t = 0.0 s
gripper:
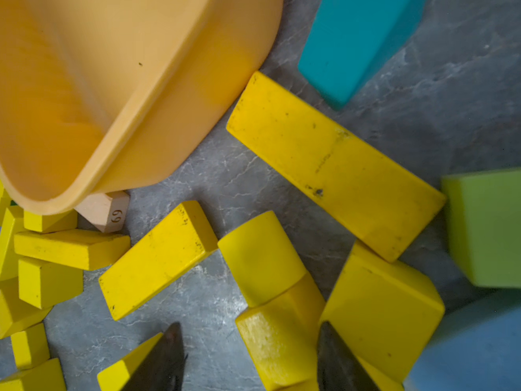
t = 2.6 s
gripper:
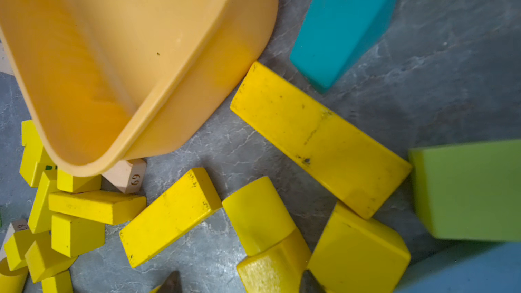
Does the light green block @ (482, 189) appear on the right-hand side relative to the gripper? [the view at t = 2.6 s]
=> yep
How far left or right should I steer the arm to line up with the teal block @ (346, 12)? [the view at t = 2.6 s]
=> 1.7 in to the right
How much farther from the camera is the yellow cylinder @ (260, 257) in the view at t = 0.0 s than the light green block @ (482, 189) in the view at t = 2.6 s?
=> 1.3 in
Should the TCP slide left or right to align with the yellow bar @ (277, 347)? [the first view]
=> right
